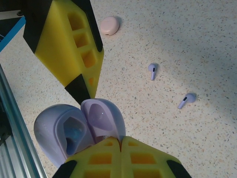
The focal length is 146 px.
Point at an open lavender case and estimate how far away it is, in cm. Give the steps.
Pixel: (63, 134)
Opposite edges: (39, 143), (119, 110)
Size in the image = sqrt((119 - 39)^2 + (143 - 110)^2) = 87 px
Actual size: about 5.4 cm
Distance = focal length * actual size / size in the image = 146 * 5.4 / 87 = 9.1 cm
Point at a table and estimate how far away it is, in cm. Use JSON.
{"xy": [207, 44], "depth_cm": 26.3}
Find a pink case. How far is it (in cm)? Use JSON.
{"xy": [109, 25], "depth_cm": 34.3}
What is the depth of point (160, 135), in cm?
24.9
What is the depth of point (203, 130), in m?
0.228
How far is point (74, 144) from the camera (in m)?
0.092
